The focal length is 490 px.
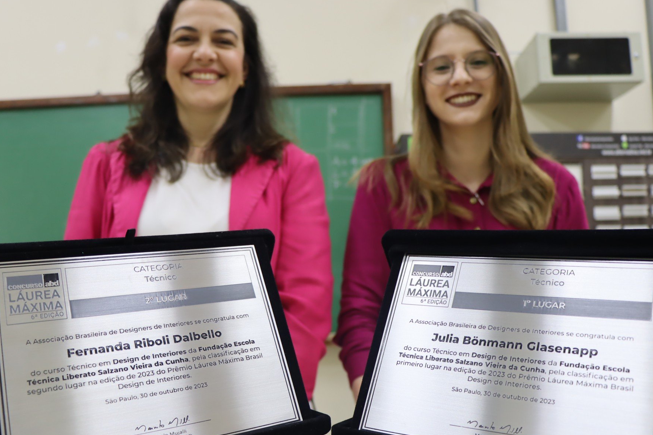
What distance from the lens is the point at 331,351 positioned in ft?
6.66

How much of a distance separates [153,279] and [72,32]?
2.33 meters

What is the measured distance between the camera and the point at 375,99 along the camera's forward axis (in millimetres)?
2303

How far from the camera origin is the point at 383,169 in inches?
48.7

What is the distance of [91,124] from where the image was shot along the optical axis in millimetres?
2251

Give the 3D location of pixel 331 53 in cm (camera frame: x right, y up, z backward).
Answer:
(2, 79, -237)

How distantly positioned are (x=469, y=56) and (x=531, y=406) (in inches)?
37.9

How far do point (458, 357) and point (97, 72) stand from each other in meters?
2.38

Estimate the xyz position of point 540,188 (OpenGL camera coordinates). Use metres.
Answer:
(0.51, 0.07, -1.15)

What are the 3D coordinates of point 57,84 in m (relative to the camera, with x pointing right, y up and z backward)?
(-1.27, 0.63, -2.33)

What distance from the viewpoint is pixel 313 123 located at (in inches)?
90.5

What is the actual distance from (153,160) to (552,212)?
95 cm

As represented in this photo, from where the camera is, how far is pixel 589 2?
7.88 feet

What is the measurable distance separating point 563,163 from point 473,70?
110 cm

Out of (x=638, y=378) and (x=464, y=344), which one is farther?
(x=464, y=344)

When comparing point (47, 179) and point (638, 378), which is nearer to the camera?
point (638, 378)

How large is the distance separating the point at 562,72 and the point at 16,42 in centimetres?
251

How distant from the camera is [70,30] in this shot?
2369mm

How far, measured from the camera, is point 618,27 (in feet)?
7.85

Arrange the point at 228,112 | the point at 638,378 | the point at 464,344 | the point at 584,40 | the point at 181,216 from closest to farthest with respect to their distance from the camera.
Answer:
the point at 638,378 → the point at 464,344 → the point at 181,216 → the point at 228,112 → the point at 584,40

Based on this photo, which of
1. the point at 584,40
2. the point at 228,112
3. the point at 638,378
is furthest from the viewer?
the point at 584,40

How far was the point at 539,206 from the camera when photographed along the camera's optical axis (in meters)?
1.13

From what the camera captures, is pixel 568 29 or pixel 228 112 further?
pixel 568 29
